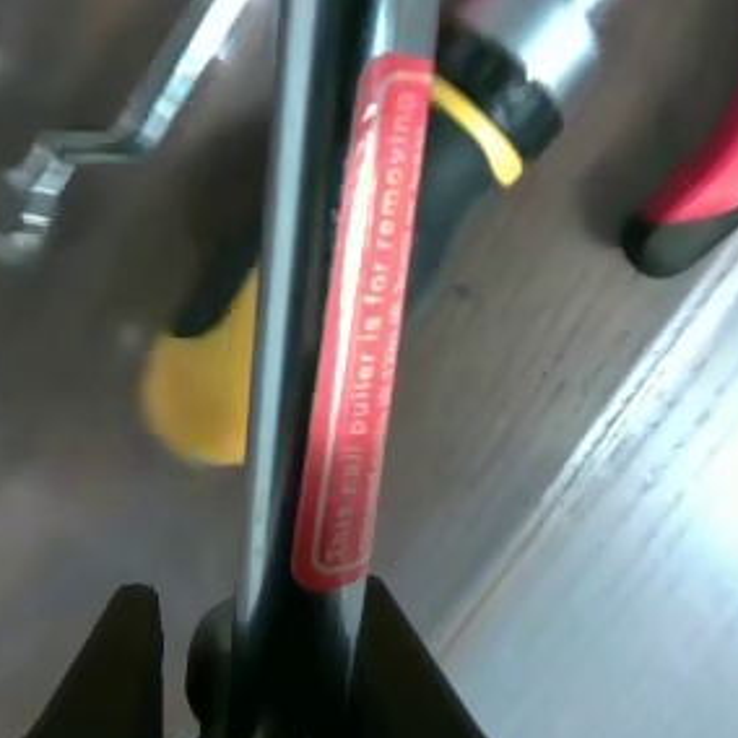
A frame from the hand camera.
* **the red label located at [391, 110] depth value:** 6.4 centimetres
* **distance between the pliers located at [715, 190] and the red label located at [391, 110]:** 8.1 centimetres
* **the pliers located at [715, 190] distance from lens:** 12.3 centimetres
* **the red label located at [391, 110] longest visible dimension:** 4.3 centimetres
